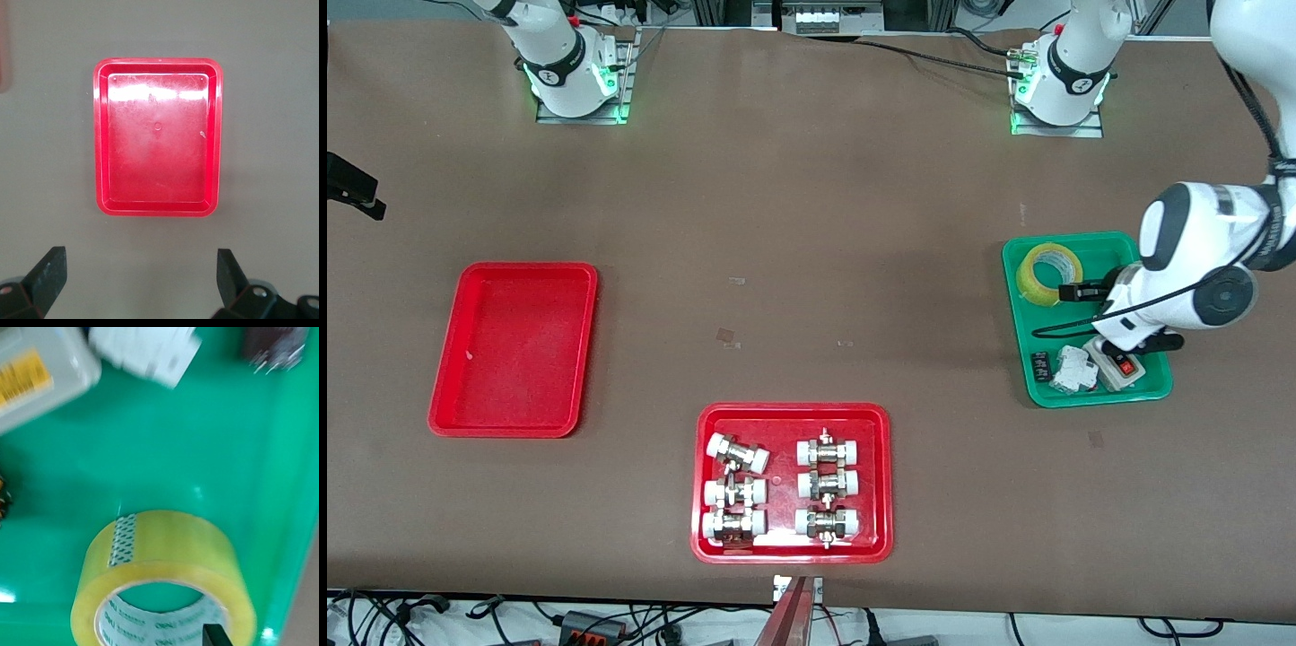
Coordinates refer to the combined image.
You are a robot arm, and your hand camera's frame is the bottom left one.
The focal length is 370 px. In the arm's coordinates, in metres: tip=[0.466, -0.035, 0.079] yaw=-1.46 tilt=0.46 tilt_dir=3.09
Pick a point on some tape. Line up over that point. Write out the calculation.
Tape: pixel (163, 594)
Going straight down, the gripper lands at: (106, 558)
Offset right in the image: about 0.036 m
Offset up in the image: about -0.065 m
Image right, in the arm's axes = (cos(yaw), sin(yaw)) = (cos(-1.46), sin(-1.46)) = (0.111, -0.994)
Image up, in the arm's axes = (-sin(yaw), cos(yaw)) = (0.994, 0.111)
Move = offset right * image right + offset up * image up = 0.036 * (0.111, -0.994) + (-0.065) * (0.994, 0.111) = (-0.061, -0.043) m
Goal = tip + move = (0.466, -0.035) + (-0.061, -0.043) = (0.405, -0.078) m
Distance to move = sqrt((-0.061)^2 + (-0.043)^2) = 0.075 m
Lined up already (within 0.02 m)? 0.075 >= 0.02, so no
